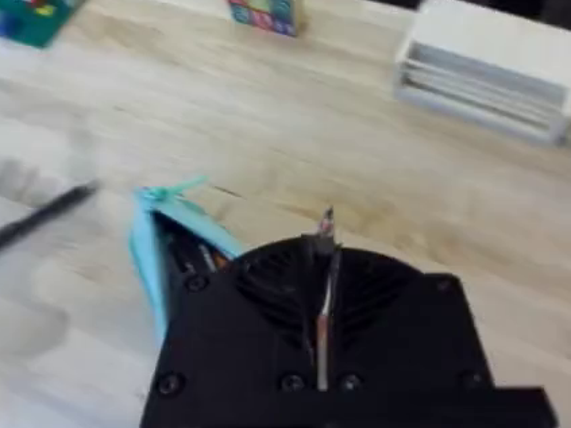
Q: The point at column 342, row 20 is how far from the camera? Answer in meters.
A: The camera is 0.622 m from the point at column 342, row 20.
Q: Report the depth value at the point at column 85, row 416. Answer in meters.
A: It's 0.442 m away.
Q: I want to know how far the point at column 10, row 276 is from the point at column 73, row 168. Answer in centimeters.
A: Approximately 13.0 cm.
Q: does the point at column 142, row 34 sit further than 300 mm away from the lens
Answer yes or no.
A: Yes.
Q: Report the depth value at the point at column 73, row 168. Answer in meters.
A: Around 0.561 m.
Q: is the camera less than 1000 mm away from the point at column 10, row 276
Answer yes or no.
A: Yes.
